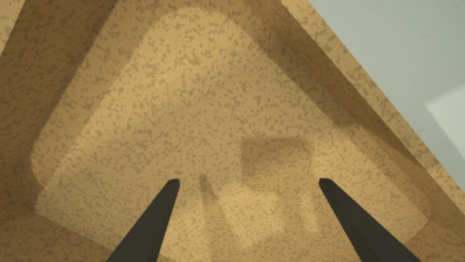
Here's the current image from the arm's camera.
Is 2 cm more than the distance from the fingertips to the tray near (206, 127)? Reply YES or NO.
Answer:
NO
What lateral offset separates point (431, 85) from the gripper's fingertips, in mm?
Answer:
Probably 118 mm right.
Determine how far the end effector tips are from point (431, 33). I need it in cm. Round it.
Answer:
My estimate: 13 cm.
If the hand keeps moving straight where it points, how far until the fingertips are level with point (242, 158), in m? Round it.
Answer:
0.04 m forward.
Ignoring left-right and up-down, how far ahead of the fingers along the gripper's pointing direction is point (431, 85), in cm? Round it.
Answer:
Approx. 4 cm.
